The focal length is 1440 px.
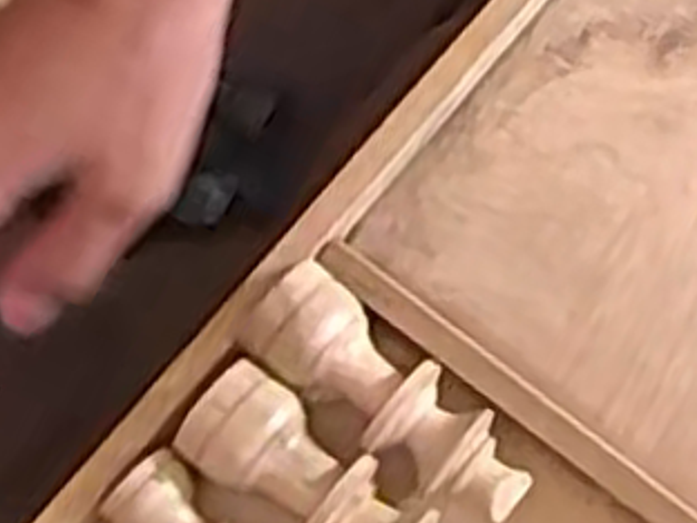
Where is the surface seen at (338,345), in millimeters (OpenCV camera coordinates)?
(-3, 26, 457)

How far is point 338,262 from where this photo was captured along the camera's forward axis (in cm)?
48.1

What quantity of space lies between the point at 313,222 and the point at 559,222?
83 mm

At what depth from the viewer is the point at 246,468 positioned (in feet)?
1.48

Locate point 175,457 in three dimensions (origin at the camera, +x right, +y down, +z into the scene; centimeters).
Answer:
(-5.2, 6.0, 46.3)

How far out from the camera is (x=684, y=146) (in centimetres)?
49.8

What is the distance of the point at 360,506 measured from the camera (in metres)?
0.45

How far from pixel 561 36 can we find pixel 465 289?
0.10 meters

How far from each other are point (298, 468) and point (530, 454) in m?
0.08

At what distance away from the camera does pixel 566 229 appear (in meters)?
0.49

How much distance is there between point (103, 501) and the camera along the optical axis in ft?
1.51

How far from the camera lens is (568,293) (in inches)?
19.11

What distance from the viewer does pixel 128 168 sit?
41.0 centimetres

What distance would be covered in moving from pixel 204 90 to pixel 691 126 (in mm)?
181

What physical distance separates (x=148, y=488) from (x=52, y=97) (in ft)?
0.41

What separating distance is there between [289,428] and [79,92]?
122 mm

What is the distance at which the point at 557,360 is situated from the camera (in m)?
0.48

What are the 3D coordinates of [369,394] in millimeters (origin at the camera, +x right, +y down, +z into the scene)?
(7, 42, 463)
